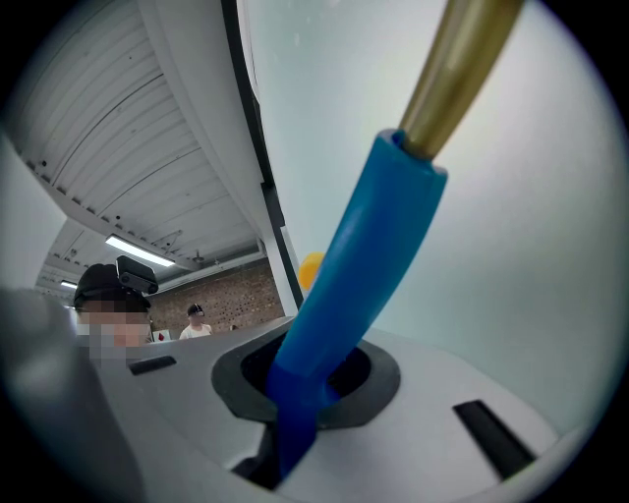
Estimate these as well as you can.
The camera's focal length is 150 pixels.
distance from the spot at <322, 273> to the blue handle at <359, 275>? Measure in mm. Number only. 12
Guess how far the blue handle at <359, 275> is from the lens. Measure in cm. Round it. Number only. 4
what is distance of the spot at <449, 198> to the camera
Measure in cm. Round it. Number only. 6
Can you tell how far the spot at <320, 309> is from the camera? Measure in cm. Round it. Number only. 5
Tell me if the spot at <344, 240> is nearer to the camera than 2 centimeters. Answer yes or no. no
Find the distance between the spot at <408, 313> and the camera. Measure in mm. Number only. 113
